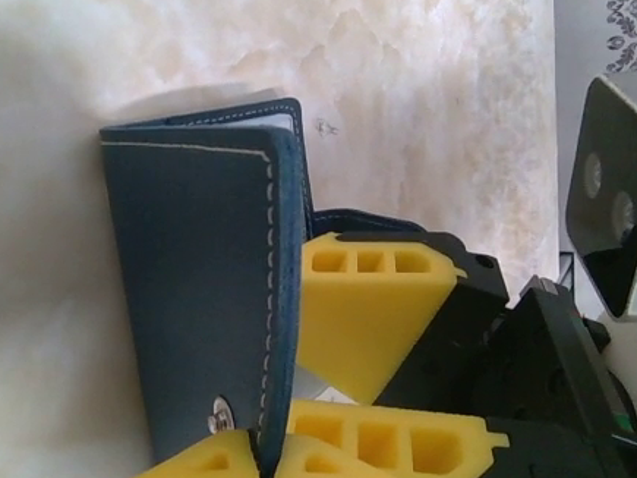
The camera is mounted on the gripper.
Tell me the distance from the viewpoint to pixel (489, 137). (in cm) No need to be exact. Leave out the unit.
41
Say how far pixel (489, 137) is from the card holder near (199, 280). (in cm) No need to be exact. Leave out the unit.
34
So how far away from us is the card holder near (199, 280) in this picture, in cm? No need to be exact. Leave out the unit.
10
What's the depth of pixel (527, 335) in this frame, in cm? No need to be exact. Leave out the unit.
16
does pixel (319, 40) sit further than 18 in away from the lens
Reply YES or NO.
NO
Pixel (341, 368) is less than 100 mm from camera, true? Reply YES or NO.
NO
